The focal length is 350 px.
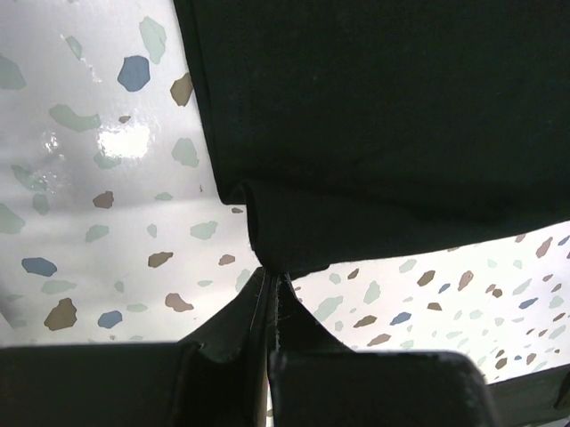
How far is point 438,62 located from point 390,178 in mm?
67

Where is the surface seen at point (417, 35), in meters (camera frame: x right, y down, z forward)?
(0.062, -0.090, 0.170)

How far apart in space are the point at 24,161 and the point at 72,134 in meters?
0.025

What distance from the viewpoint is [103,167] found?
16.3 cm

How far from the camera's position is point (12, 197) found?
6.29 inches

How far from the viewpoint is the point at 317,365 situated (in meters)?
0.032

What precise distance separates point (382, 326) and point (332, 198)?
133mm

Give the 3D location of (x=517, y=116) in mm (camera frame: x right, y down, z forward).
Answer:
(139, -61, 210)

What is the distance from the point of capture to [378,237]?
0.715 ft

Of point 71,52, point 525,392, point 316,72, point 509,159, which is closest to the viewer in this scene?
point 71,52

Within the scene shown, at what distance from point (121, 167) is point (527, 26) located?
8.70 inches

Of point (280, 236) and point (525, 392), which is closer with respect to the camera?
point (280, 236)

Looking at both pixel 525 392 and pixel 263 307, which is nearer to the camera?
pixel 263 307

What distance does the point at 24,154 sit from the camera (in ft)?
0.498

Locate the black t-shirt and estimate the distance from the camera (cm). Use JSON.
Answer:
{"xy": [374, 133], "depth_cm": 19.2}

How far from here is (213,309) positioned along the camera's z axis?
8.86 inches

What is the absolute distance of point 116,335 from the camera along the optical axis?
21.6 centimetres

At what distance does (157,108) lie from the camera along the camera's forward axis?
0.512 feet
